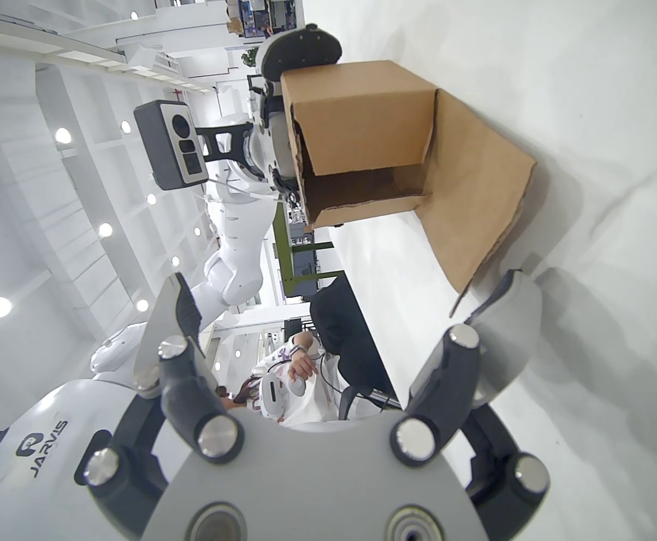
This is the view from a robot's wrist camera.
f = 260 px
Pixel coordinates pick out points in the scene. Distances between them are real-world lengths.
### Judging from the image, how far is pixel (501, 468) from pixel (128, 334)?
Measured in 3D, the distance from pixel (501, 468) to pixel (128, 334) is 66.5cm.

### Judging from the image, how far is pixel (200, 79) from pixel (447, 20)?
Measured in 3D, the distance from pixel (200, 79) to pixel (447, 20) is 725.7cm.

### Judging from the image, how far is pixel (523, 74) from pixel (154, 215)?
Measured in 3D, the distance from pixel (523, 74) to pixel (154, 215) is 615.2cm.

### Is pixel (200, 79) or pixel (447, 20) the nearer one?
The nearer to the camera, of pixel (200, 79) and pixel (447, 20), is pixel (447, 20).

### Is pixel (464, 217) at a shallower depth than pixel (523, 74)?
Nope.

